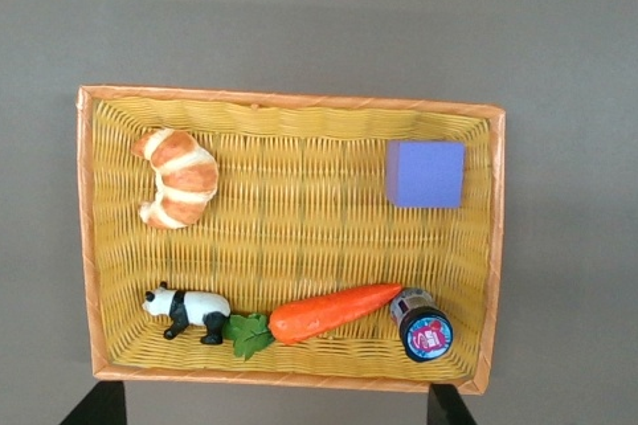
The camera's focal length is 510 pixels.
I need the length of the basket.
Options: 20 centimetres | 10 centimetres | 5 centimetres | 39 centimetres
39 centimetres
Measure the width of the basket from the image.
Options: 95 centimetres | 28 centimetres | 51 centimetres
28 centimetres
